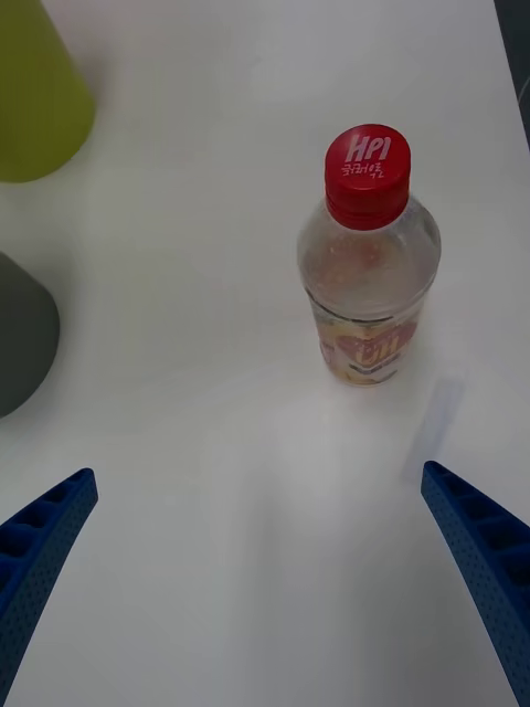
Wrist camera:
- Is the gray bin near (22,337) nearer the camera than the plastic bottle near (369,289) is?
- No
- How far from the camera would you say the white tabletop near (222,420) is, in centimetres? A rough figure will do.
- 35cm
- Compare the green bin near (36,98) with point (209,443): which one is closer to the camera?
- Point (209,443)
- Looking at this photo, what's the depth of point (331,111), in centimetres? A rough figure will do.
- 42cm
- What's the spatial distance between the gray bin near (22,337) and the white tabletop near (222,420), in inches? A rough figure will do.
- 7in
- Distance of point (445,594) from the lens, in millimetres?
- 285mm
